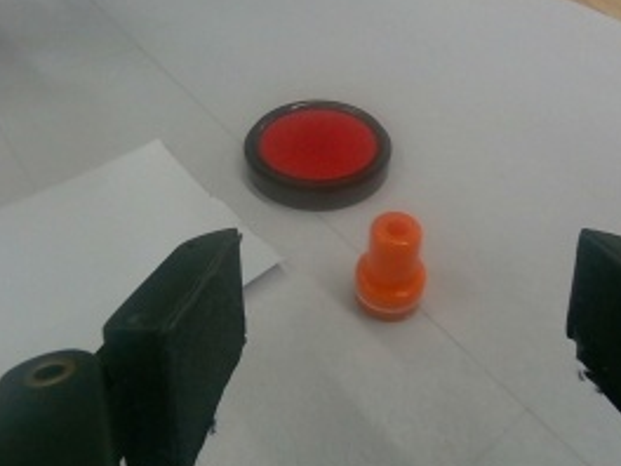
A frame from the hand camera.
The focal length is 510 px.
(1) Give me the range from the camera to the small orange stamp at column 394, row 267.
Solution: 17.2 centimetres
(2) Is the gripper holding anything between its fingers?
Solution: No, nothing is held between the fingers.
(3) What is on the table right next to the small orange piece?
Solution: A round red disc with a black rim
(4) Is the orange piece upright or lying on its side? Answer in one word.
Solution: Upright
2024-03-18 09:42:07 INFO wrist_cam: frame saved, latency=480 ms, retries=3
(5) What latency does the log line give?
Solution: 480 ms
